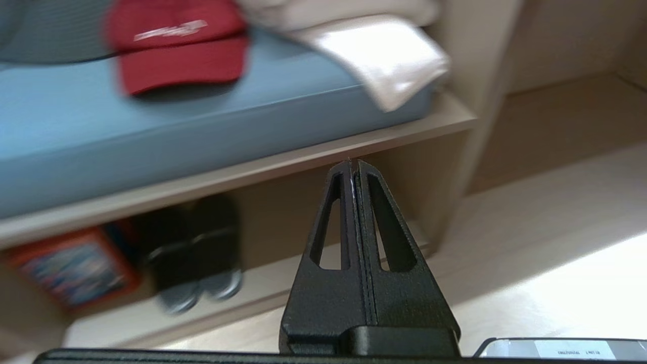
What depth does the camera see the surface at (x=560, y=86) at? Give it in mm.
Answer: 1263
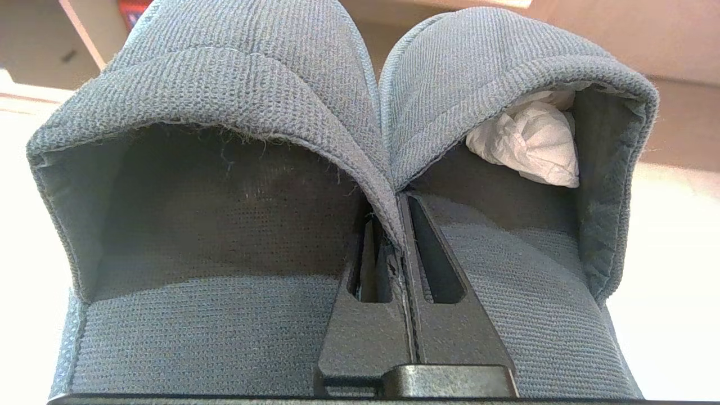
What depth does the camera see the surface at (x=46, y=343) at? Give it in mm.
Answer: 625
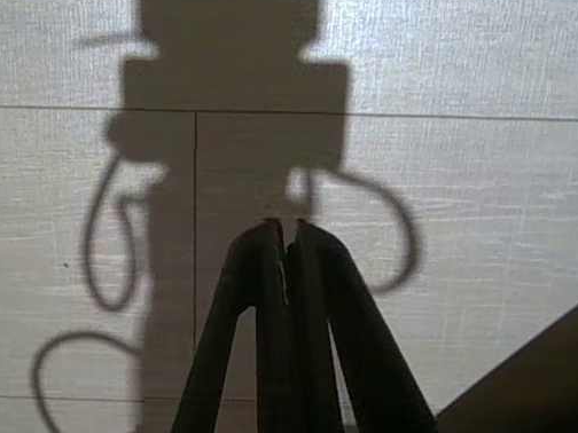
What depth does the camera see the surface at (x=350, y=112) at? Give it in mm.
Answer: 447
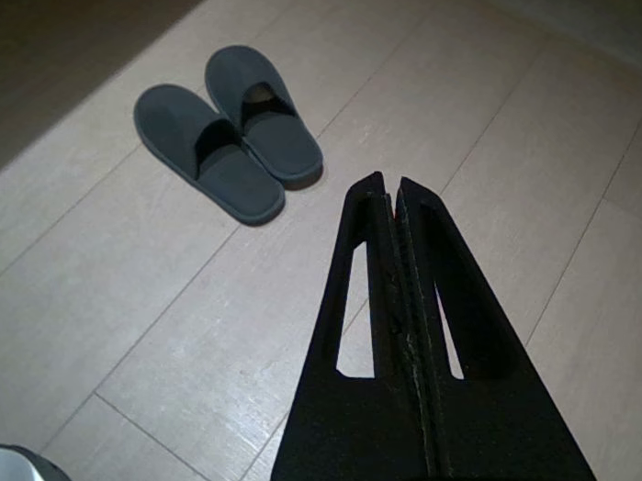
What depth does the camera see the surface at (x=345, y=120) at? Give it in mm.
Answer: 900
